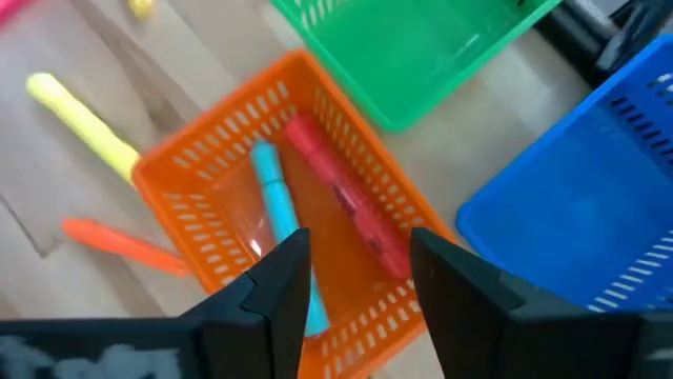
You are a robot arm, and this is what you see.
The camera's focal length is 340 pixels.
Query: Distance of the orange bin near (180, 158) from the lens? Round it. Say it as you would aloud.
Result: Nineteen centimetres
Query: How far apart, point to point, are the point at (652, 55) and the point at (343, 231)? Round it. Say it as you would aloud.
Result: Nineteen centimetres
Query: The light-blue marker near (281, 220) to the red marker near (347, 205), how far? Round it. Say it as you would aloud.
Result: Four centimetres
